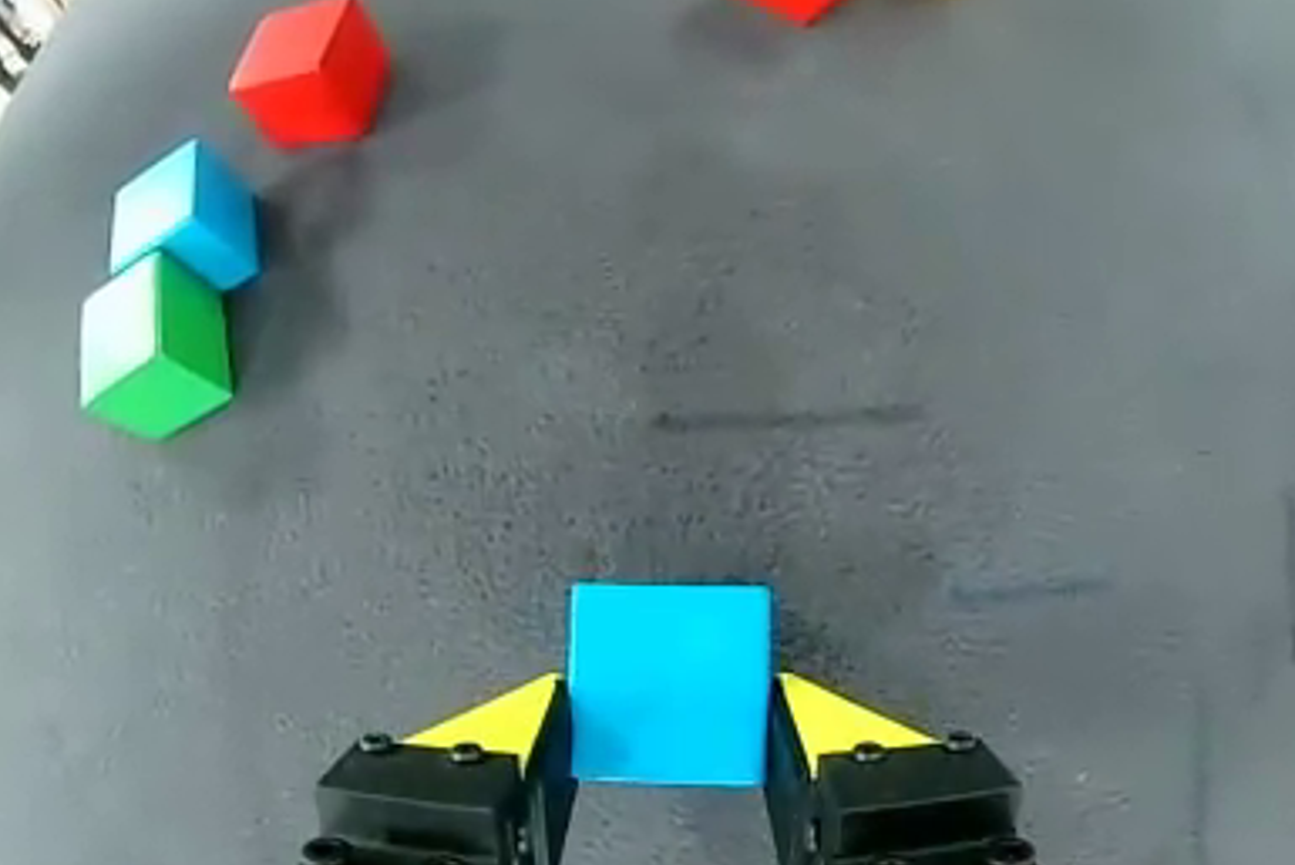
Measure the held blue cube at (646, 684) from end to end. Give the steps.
Real span ≈ 2.9 cm
Opposite edges: (565, 683), (771, 688)
Apparent span = √((771 - 565)² + (688 - 683)²) = 206 px
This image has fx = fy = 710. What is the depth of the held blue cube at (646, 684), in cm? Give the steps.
Distance from the camera = focal length × real span / apparent span = 710 × 2.9 / 206 = 10.0 cm
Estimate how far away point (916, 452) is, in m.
0.14
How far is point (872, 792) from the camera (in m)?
0.07
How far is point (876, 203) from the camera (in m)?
0.15
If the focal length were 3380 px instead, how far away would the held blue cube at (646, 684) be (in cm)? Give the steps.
Distance from the camera = focal length × real span / apparent span = 3380 × 2.9 / 206 = 47.6 cm
